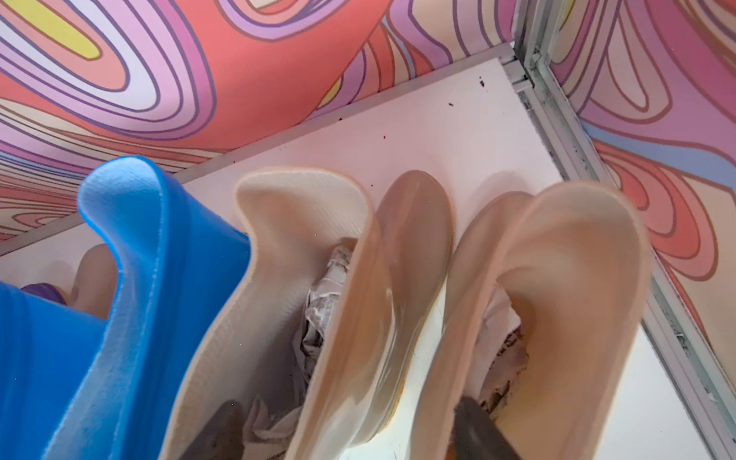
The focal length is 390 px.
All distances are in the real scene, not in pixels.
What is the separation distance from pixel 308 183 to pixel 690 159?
32.1 centimetres

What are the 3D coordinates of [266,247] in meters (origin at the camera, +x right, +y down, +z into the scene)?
(-0.042, 0.006, 0.157)

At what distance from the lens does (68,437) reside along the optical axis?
0.473 ft

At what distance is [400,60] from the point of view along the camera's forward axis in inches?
18.41

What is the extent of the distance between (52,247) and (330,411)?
1.910ft

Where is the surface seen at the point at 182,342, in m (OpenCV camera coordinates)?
(-0.076, 0.043, 0.159)

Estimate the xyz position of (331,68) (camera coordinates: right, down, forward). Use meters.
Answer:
(-0.045, -0.182, 0.450)

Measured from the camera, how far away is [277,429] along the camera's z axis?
0.650ft

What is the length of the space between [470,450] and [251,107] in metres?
0.461

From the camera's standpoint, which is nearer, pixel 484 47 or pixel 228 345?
pixel 228 345

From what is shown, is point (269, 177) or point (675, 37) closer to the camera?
point (269, 177)

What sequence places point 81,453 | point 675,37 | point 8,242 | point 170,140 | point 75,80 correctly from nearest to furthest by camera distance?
point 81,453 < point 675,37 < point 75,80 < point 170,140 < point 8,242

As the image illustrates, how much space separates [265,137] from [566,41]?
386 millimetres

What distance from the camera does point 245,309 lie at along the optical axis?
6.02 inches

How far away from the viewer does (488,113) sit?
1.453ft

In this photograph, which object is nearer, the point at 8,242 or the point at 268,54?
the point at 268,54

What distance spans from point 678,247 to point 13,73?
2.151ft

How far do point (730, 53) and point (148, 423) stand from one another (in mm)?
368

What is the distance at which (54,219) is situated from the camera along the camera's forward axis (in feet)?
1.832

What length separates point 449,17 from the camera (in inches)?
16.98

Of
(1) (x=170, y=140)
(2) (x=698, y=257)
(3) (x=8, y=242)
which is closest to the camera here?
(2) (x=698, y=257)

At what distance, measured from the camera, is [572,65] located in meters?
0.440

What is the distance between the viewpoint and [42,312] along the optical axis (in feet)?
0.639
